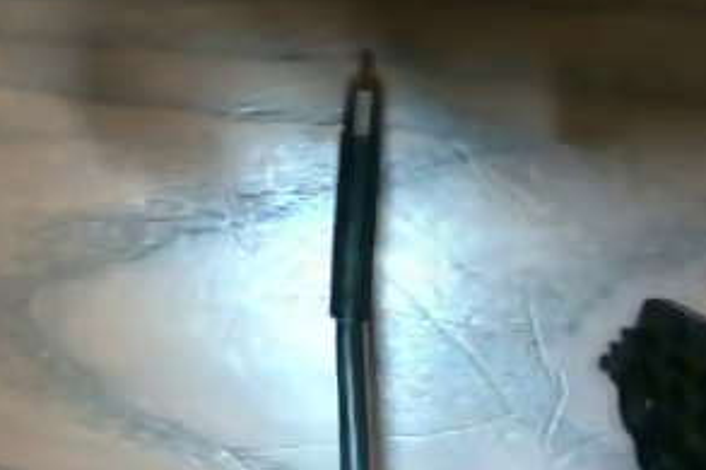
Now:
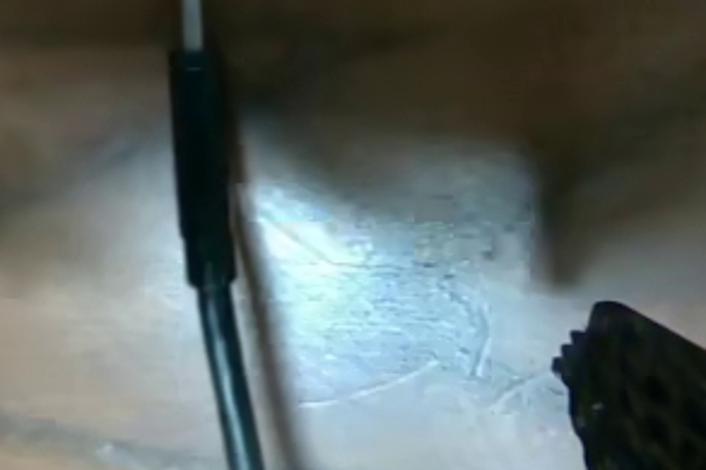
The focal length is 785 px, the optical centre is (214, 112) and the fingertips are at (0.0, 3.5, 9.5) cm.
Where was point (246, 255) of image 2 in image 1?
[370, 304]
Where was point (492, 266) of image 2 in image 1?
[571, 338]
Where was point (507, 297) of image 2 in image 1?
[581, 366]
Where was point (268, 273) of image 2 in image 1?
[384, 321]
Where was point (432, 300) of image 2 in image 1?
[518, 360]
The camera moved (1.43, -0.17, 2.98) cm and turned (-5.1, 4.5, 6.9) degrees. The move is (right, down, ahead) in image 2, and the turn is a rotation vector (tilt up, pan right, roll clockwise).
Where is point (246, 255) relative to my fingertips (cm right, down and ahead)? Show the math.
Same point in image 1: (370, 304)
Lens distortion: small
Without the rotation = (370, 304) rotated by (5.1, -4.5, -6.9) degrees = (322, 214)
Shift in x = 322 - 246 = 76 px
Pixels from centre = 322 - 214 = 108 px
Depth = (focal length * move right - pixels from centre * move ahead) / shift = (785 * 1.43 - 108 * 2.98) / 76 = (1122.55 - 321.84) / 76 = 800.71 / 76 = 10.5 cm
Right of the camera = (x - centre x) * depth / focal length = (246 - 214) * 10.5 / 785 = 0.4 cm
Down from the camera = (y - centre y) * depth / focal length = (255 - 112) * 10.5 / 785 = 1.9 cm
From the fingertips = (right, down, depth) - fingertips = (0.4, 1.9, 10.5) - (0.0, 3.5, 9.5) = (0.4, -1.6, 1.0) cm
Between the fingers? no
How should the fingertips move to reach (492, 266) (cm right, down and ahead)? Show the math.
Same point in image 1: (571, 338)
Lens distortion: small
Without the rotation = (571, 338) rotated by (5.1, -4.5, -6.9) degrees = (512, 220)
Shift in y = 220 - 266 = -46 px
Pixels from centre = 220 - 112 = 108 px
Depth = (focal length * move down - pixels from centre * move ahead) / shift = (785 * (-0.17) - 108 * 2.98) / (-46) = (-133.45 - 321.84) / (-46) = -455.29 / (-46) = 9.9 cm
Right of the camera = (x - centre x) * depth / focal length = (492 - 214) * 9.9 / 785 = 3.5 cm
Down from the camera = (y - centre y) * depth / focal length = (266 - 112) * 9.9 / 785 = 1.9 cm
From the fingertips = (right, down, depth) - fingertips = (3.5, 1.9, 9.9) - (0.0, 3.5, 9.5) = (3.5, -1.6, 0.4) cm
Between the fingers? maybe
